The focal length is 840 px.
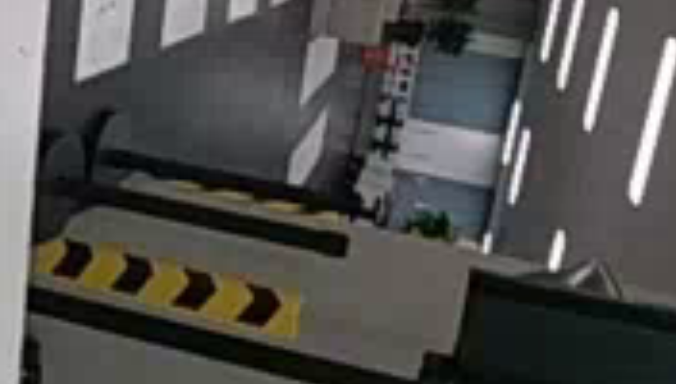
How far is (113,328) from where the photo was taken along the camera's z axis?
5.166 feet

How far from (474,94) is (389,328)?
40.336 feet

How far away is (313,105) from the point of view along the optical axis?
7704 mm

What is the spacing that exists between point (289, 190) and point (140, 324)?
1197 mm

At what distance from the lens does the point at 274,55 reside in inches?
210.51

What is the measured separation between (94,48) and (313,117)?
5.376m

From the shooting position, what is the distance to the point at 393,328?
7.808 feet

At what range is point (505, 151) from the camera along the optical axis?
1415.9 centimetres

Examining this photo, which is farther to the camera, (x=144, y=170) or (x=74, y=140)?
(x=144, y=170)

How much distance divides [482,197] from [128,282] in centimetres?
1274.0

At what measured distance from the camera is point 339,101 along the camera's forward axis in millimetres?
9913

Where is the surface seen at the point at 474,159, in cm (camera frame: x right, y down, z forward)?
(230.3, -60.2, 1463.0)

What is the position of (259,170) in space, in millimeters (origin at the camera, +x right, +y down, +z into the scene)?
(-548, -155, 5712)

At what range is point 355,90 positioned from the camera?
1128.2 cm

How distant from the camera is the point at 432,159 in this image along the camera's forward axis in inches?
581.08

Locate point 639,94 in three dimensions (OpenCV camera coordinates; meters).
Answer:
(2.396, -0.804, 6.847)

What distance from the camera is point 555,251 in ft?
29.995

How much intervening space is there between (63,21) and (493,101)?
12540mm

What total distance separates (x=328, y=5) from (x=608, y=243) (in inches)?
117.03
